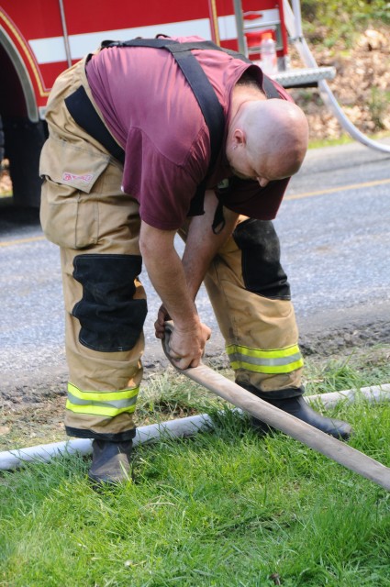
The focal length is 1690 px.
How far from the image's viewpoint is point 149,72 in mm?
4969

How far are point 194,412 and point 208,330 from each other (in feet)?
2.82

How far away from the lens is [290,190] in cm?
1445

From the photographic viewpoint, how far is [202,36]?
1320 centimetres

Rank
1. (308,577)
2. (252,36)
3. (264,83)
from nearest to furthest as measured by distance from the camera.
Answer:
(308,577), (264,83), (252,36)

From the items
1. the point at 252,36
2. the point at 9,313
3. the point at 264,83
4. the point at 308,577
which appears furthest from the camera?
the point at 252,36

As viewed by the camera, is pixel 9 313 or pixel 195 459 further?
pixel 9 313

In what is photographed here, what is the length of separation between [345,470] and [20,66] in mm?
7504

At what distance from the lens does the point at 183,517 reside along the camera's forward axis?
16.0 ft

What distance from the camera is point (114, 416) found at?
5.61 m

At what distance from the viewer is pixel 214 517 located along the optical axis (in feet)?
16.2

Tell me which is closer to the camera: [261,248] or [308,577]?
[308,577]

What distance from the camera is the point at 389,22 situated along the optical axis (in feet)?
89.4

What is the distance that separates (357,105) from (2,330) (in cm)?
1407

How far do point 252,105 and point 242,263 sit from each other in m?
1.29

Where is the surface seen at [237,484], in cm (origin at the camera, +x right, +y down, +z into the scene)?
(13, 59, 523)

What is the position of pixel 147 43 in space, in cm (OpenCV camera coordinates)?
(-15, -78, 527)

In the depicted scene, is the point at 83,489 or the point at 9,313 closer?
the point at 83,489

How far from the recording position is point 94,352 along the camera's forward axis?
5578 mm

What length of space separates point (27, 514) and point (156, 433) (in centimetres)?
100

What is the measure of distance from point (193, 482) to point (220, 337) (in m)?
2.76

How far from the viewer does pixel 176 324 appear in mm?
5473

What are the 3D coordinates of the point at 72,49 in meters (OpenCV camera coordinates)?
(-0.89, -1.78, 12.39)
